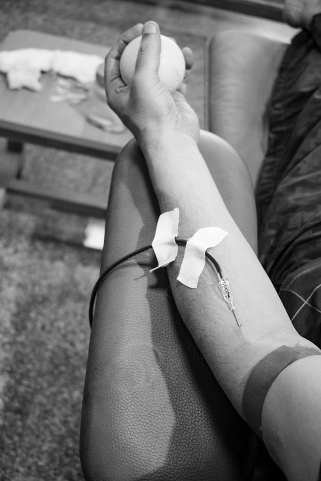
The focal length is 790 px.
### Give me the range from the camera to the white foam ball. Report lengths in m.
0.853 m.

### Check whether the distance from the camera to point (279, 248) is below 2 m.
Yes.

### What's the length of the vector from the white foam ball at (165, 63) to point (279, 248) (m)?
0.239 m.

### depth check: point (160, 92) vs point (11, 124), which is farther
Point (11, 124).

